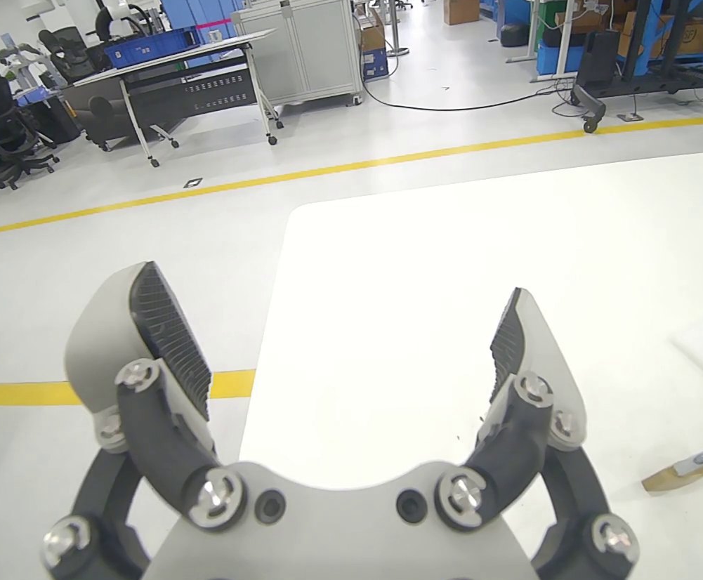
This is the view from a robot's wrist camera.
**what depth is the point at [400, 54] at**
Estimated at 4.09 meters.

**For this photo, is the point at [61, 385] or the point at [498, 81] closer to the camera?**
That would be the point at [61, 385].

**How far would I have to move to get from the point at [498, 81] to the point at [555, 315] in a straight line?**
Straight line: 3.39 meters.

**How far are the point at [61, 385] and the point at [218, 241] from each other?**
Looks like 0.99 meters.

